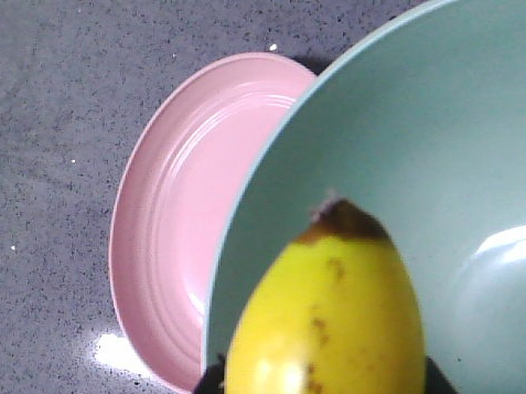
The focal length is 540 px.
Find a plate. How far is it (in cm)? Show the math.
Location: (196, 149)
Endpoints: (134, 347), (246, 53)
Size in pixels = √((246 - 134)² + (347 - 53)²) = 315 px
True size ≈ 19.3 cm
Distance from the camera = focal length × true size / size in pixels = 540 × 19.3 / 315 = 33.1 cm
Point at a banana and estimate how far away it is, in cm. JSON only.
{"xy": [326, 366], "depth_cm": 8.2}
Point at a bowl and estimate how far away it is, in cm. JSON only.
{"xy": [483, 121], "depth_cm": 19.5}
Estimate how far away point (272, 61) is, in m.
0.30
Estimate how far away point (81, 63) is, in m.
0.52
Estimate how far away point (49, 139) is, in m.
0.53
